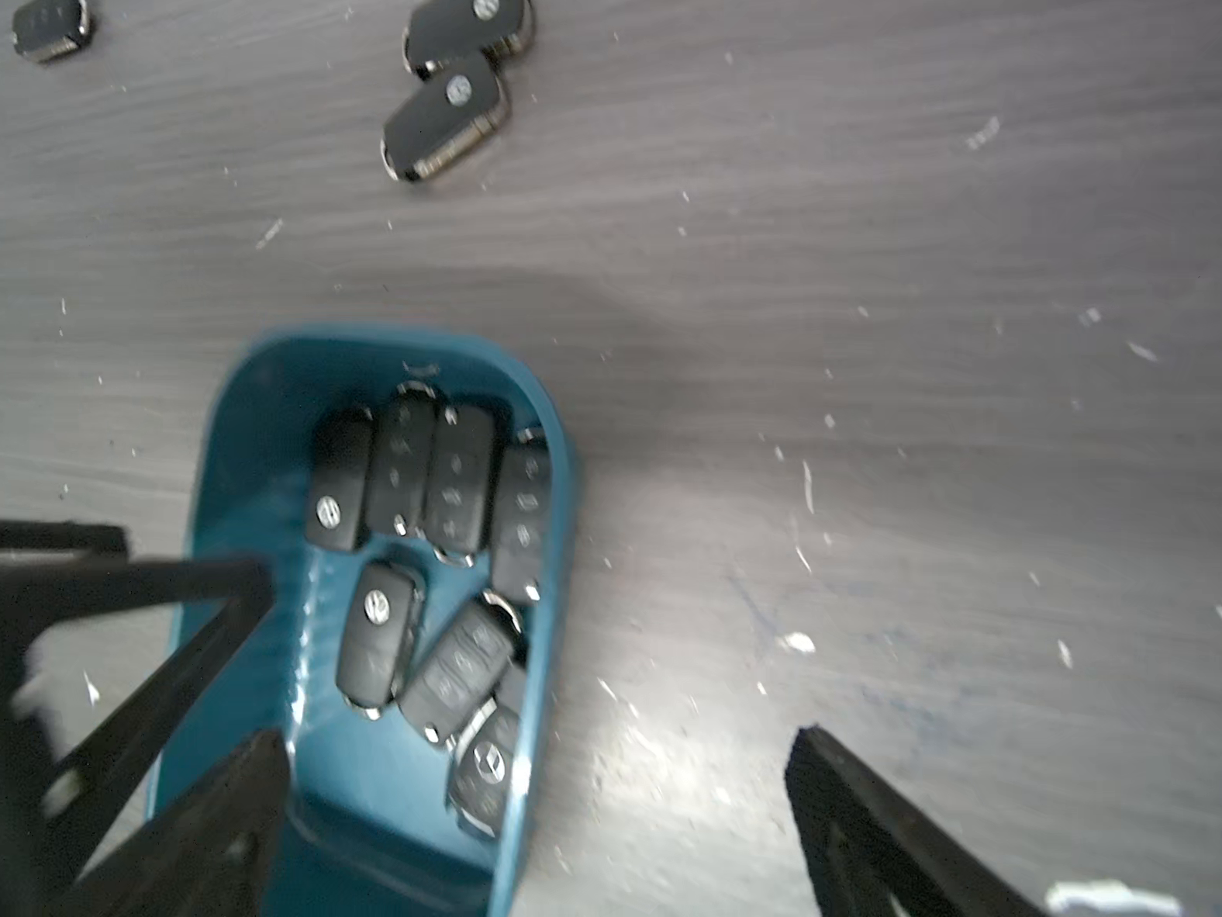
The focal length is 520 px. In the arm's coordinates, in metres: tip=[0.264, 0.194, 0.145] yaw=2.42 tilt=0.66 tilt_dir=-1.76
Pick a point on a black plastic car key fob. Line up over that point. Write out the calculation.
Black plastic car key fob: at (474, 19)
Spot straight below the gripper: (672, 615)
Gap right in the picture ≈ -0.087 m
Gap up in the picture ≈ 0.258 m
Picture right, in the arm's axes = (cos(yaw), sin(yaw)) = (cos(2.42), sin(2.42)) = (-0.751, 0.661)
Picture up, in the arm's axes = (-sin(yaw), cos(yaw)) = (-0.661, -0.751)
Move = gap right * picture right + gap up * picture up = -0.087 * (-0.751, 0.661) + 0.258 * (-0.661, -0.751) = (-0.105, -0.251) m
New position = tip + move = (0.264, 0.194) + (-0.105, -0.251) = (0.159, -0.057) m
Distance to move = sqrt((-0.105)^2 + (-0.251)^2) = 0.272 m
Lined up before the move (within 0.02 m)? 0.272 >= 0.02, so no
